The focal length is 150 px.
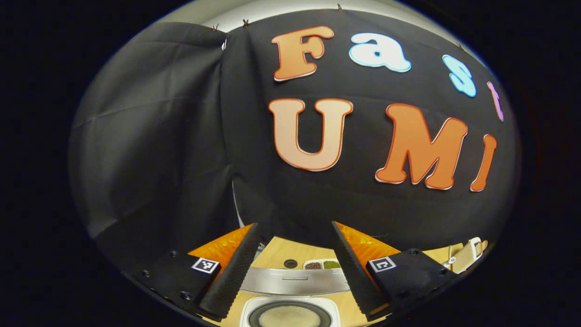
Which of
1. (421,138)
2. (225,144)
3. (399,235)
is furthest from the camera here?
(225,144)

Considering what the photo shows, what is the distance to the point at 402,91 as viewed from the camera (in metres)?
0.358

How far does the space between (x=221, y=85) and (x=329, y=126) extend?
0.654m

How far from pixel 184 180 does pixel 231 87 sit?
0.593 meters

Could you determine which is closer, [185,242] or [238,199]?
[185,242]

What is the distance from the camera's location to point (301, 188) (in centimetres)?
68.4

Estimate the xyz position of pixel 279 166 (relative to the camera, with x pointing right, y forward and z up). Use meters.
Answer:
(-0.053, 0.725, -0.017)

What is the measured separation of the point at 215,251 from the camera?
8.2 centimetres

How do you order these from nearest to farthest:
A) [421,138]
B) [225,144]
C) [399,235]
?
[421,138], [399,235], [225,144]

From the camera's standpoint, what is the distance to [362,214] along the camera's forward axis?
0.551 meters

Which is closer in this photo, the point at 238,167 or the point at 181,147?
the point at 181,147

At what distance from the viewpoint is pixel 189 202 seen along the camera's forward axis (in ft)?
1.930

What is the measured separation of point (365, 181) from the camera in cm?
51.2

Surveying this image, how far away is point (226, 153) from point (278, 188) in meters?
0.374

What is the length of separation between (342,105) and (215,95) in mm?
648

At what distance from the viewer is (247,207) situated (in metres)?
0.921

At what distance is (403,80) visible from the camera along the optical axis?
0.340 metres

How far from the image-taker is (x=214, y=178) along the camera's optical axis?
0.742 m

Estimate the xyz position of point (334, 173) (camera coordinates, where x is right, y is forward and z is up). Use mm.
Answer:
(172, 574, -43)

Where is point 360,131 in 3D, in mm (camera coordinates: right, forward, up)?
(244, 474, 126)

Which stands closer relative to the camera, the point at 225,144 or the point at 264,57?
the point at 264,57

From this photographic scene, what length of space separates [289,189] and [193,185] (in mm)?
478

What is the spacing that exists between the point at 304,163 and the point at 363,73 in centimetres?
47.9
